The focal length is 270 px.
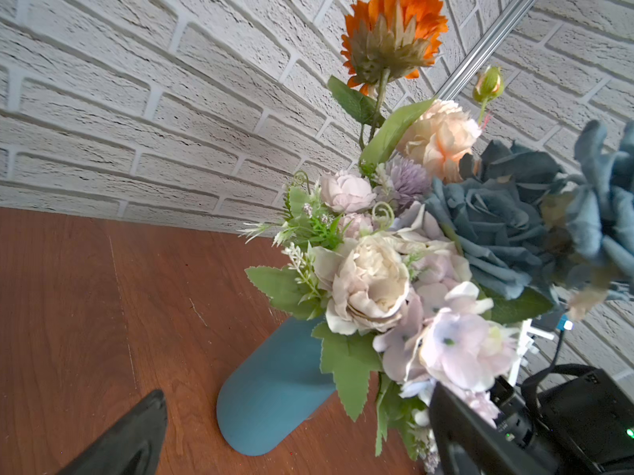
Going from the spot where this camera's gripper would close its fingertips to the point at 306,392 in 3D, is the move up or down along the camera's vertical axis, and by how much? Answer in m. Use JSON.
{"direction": "down", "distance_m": 0.085}

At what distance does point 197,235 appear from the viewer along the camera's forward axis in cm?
52.1

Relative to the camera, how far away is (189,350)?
35.4cm

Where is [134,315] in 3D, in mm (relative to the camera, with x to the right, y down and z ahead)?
(-246, 99, 340)

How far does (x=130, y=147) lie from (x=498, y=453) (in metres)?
0.500

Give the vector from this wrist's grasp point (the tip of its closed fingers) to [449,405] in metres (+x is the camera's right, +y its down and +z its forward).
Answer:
(0.047, -0.006, -0.009)

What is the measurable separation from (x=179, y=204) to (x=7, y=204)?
0.759ft

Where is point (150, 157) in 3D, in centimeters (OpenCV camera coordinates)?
(-27.3, -12.2, 42.3)

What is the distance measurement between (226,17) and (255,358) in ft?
1.361

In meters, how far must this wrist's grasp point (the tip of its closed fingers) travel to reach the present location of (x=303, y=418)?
0.219

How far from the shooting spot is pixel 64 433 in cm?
22.6

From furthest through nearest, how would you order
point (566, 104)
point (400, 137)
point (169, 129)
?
point (566, 104) → point (169, 129) → point (400, 137)

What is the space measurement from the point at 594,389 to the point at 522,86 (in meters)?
0.626

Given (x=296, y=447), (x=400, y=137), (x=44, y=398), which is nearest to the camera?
(x=400, y=137)

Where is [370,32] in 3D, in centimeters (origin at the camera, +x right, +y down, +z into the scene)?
(3.5, -13.0, 19.0)

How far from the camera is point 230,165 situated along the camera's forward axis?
1.711 ft

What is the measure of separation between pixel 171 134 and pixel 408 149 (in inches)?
15.14

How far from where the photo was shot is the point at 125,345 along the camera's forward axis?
0.307m

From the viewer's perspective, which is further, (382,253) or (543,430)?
(543,430)

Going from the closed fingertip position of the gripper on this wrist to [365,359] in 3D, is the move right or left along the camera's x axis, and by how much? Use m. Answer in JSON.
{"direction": "right", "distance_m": 0.037}

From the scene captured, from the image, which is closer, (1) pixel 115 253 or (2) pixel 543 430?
(2) pixel 543 430

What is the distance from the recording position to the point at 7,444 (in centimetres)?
20.0

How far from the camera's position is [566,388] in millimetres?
255

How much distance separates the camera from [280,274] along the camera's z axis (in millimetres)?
195

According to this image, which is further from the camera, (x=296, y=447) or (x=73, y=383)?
(x=296, y=447)

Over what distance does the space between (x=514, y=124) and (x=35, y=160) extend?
882 mm

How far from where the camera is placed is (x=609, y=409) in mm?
229
